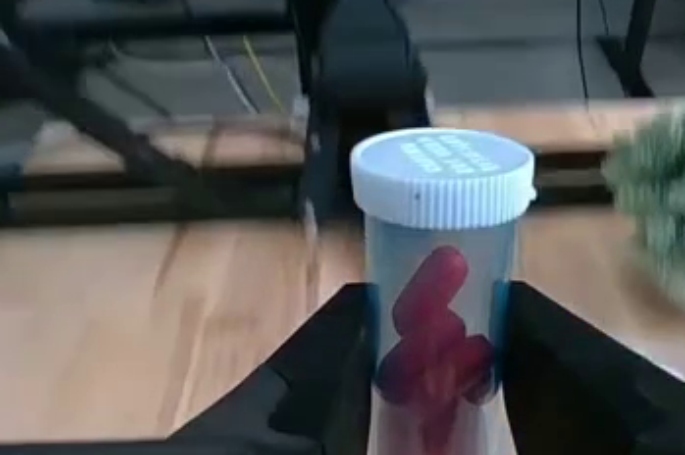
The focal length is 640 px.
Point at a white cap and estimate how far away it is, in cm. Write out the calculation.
Pixel: (440, 179)
Opposite edges: (352, 178), (532, 178)
Apparent span = 532 - 352 = 180 px
Real span ≈ 2.5 cm
Distance = focal length · real span / apparent span = 640 · 2.5 / 180 = 8.9 cm
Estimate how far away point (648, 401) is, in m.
0.064
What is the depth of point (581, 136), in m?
0.639
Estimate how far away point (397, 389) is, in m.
0.093
